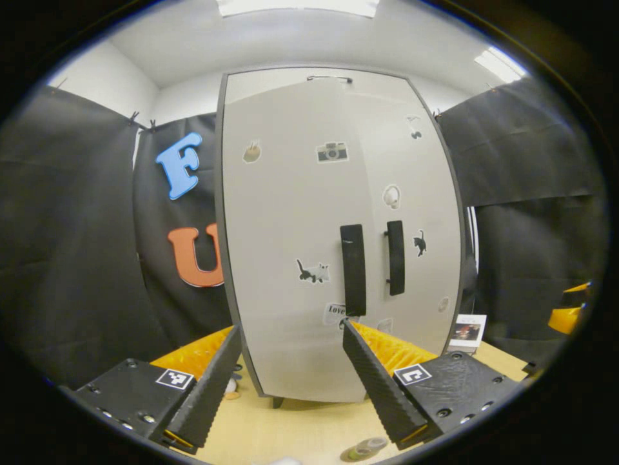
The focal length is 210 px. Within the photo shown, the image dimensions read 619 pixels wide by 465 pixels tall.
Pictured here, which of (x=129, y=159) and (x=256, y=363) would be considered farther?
(x=129, y=159)

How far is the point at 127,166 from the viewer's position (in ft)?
2.042

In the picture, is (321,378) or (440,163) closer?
(321,378)

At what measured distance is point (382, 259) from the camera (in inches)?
12.69

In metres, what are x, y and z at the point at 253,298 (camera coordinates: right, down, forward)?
(-0.090, 0.124, 0.313)

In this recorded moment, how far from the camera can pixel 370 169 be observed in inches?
12.80

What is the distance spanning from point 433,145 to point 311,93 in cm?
28.4

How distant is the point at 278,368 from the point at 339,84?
0.672 m

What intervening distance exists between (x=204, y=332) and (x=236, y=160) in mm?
933

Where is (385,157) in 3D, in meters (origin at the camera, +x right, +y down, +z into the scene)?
(0.138, -0.152, 0.330)

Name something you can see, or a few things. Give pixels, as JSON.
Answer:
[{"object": "bottle", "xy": [365, 447]}, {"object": "tabletop", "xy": [293, 433]}]

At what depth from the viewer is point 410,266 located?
330 millimetres

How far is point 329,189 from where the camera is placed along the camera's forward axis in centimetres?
31.8

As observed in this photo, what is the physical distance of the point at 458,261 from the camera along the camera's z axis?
0.352m

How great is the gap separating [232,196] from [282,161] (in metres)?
0.106

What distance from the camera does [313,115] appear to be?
32.4cm

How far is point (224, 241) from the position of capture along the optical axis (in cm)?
31.7
